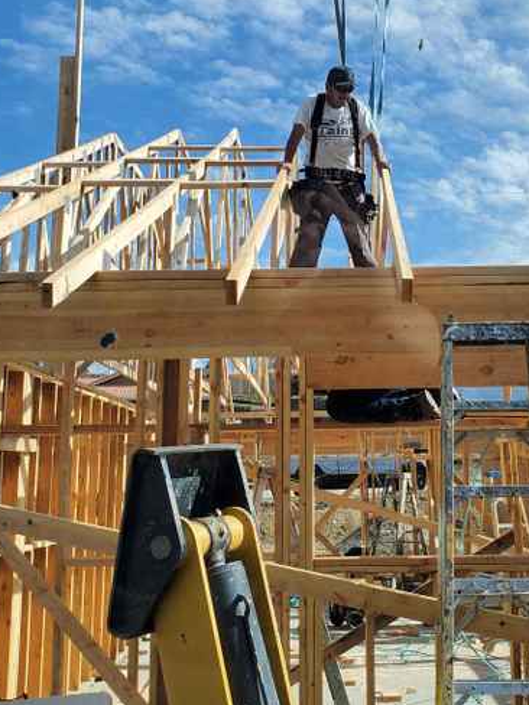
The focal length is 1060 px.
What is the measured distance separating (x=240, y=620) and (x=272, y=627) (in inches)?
6.1

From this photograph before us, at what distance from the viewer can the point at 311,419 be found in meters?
7.73

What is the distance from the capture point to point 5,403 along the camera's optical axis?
9273 mm

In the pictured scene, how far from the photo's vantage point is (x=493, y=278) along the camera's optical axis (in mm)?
5425

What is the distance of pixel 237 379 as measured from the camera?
14.9 meters

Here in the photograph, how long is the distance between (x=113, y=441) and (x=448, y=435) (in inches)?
361

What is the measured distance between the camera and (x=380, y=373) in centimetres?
695

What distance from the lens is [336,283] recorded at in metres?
5.51

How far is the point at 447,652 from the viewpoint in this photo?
10.9 feet

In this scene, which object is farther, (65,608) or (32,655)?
(32,655)

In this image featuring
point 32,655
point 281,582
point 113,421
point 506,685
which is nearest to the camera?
point 506,685

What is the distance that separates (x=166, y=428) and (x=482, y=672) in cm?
666

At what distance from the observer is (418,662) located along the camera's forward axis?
13.2 m

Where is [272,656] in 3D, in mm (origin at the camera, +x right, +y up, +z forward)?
(22, -698, 2545)

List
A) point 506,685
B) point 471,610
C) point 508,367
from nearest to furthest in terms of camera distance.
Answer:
1. point 506,685
2. point 471,610
3. point 508,367

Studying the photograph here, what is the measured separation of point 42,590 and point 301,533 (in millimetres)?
2357

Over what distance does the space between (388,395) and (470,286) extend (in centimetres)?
292

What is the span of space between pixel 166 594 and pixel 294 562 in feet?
18.4

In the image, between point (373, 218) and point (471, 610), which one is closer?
point (471, 610)

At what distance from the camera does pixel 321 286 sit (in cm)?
551

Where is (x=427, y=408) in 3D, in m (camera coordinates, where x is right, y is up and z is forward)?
(1.29, -0.44, 8.45)

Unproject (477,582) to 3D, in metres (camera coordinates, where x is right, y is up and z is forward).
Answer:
(0.70, -0.75, 3.52)

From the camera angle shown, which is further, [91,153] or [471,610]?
[91,153]
